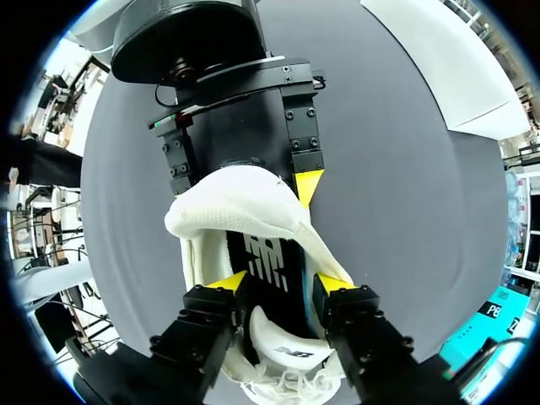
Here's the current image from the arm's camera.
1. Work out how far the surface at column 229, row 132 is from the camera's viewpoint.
16.6 centimeters, roughly.
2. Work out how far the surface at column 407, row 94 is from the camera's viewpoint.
16.0 centimeters, roughly.
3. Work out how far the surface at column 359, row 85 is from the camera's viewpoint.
16.3 centimeters, roughly.
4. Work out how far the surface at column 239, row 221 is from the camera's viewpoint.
7.6 centimeters, roughly.
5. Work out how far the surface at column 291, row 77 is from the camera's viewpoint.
8.3 centimeters, roughly.
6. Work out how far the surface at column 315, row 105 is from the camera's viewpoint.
16.4 centimeters, roughly.
